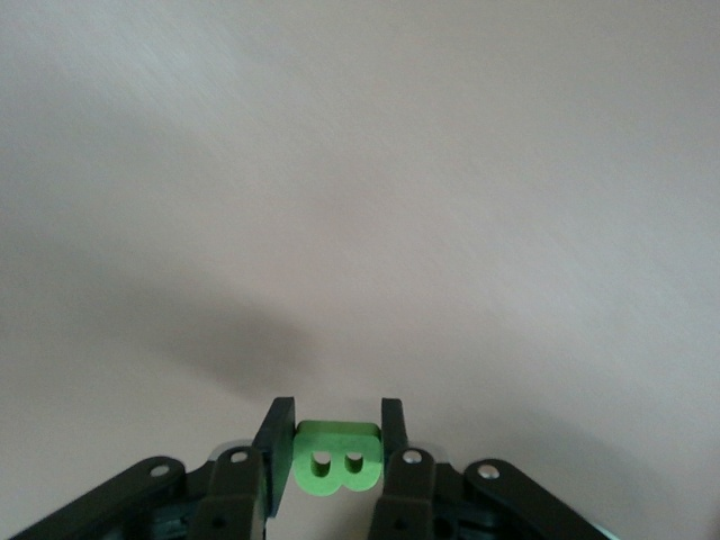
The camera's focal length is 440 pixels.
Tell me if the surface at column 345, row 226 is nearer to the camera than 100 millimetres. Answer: No
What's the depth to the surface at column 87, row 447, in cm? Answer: 21.5 centimetres
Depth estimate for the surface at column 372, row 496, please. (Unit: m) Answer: 0.234 metres
